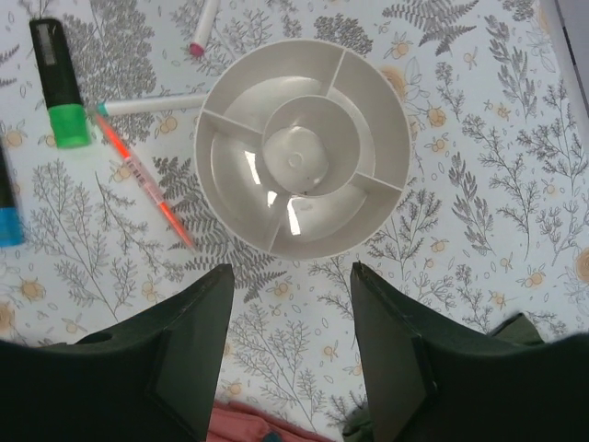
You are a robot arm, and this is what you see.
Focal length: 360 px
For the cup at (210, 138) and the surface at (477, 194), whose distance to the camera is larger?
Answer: Farther: the surface at (477, 194)
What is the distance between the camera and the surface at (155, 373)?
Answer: It's 67 millimeters away.
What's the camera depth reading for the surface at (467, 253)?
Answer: Approximately 364 millimeters.
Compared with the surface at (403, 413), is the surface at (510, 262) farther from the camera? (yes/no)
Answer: yes
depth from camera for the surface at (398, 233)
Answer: Approximately 354 millimeters.
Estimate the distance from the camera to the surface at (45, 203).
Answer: Roughly 314 millimeters.
